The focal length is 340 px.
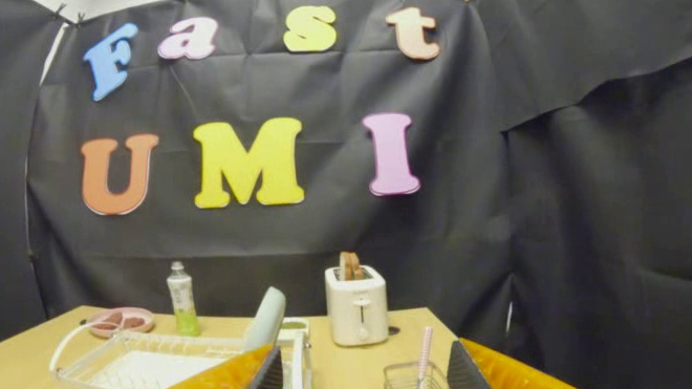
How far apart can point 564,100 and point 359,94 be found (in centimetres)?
65.8

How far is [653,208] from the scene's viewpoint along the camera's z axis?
0.45 metres

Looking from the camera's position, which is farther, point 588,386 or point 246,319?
point 246,319

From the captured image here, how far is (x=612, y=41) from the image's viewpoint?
0.50 m

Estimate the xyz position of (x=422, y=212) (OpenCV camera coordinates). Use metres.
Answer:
(0.249, 0.066, 1.091)

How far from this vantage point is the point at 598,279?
59.9 cm

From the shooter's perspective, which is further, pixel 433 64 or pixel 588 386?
pixel 433 64

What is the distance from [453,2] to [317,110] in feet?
2.78

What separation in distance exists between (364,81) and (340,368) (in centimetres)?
99.5

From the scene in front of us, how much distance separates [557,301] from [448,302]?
0.40m

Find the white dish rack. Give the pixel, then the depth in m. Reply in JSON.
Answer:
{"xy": [148, 366], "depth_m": 0.484}

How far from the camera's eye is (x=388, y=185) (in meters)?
1.08

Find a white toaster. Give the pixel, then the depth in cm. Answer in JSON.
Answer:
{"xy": [359, 304], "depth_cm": 68.7}

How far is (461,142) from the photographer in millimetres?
1111

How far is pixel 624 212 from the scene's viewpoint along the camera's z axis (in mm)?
533

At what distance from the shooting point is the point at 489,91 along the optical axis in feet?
3.69

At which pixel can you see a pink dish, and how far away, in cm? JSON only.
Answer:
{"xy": [120, 321], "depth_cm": 73.0}

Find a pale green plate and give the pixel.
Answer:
(265, 318)

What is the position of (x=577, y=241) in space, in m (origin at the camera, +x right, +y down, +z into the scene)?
(0.580, 0.127, 0.698)

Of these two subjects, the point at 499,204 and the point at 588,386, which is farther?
the point at 499,204

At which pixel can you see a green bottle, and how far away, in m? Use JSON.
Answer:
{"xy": [181, 302], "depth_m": 0.728}

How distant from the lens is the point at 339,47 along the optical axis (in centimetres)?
112.1

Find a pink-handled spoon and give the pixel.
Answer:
(423, 359)
